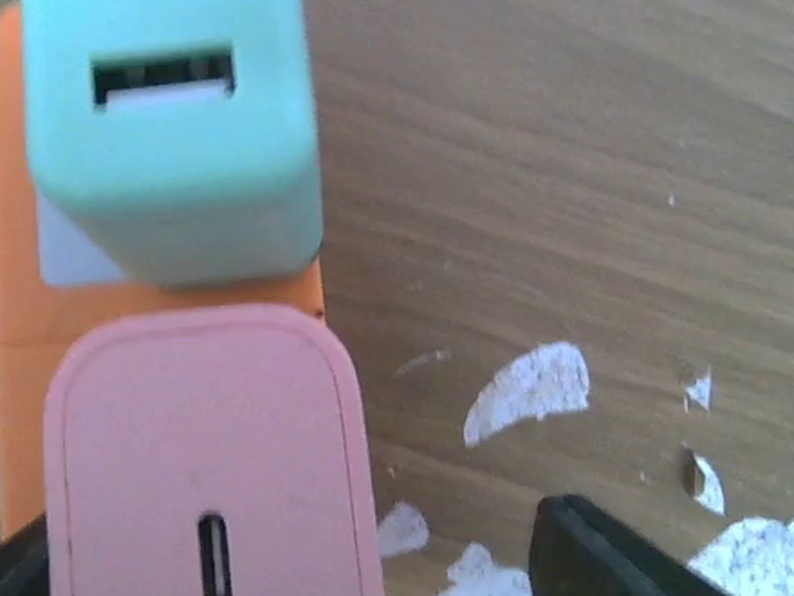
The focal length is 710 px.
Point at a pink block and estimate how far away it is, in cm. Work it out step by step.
Location: (186, 414)
Edge pixels: (49, 525), (374, 507)
Apparent size = sqrt((374 - 49)^2 + (525 - 507)^2) = 325 px
Actual size ≈ 2.7 cm
Depth = focal length * actual size / apparent size = 710 * 2.7 / 325 = 5.9 cm
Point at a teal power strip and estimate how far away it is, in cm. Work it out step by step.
Location: (170, 125)
Edge pixels: (24, 72), (307, 57)
Apparent size = sqrt((307 - 24)^2 + (72 - 57)^2) = 283 px
Actual size ≈ 2.5 cm
Depth = focal length * actual size / apparent size = 710 * 2.5 / 283 = 6.3 cm
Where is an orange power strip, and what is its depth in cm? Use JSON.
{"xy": [38, 318], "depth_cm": 10.2}
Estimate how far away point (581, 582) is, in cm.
8.8
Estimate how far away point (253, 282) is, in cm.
9.4
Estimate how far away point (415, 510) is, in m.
0.13
